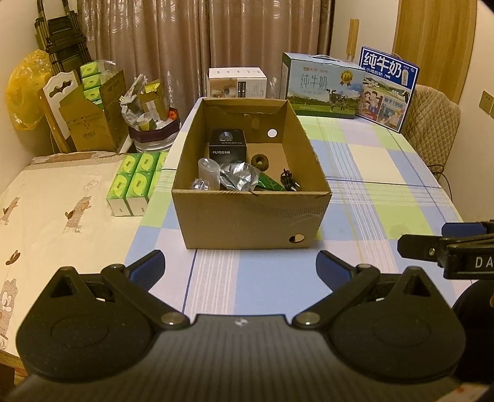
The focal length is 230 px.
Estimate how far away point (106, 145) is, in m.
1.08
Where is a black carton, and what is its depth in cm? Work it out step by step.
Position in the image: (228, 148)
Opposite edges: (208, 148), (246, 147)
Span in pixels = √((246 - 208)² + (148 - 147)²) = 38 px
Actual span ≈ 8.0 cm
Depth = focal length × actual span / span in pixels = 230 × 8.0 / 38 = 48.4 cm
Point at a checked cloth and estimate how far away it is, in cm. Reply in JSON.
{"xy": [271, 278], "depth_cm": 34.1}
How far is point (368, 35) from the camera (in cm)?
76.1
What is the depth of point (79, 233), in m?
0.70
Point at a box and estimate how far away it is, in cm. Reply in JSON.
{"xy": [249, 216], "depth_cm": 31.6}
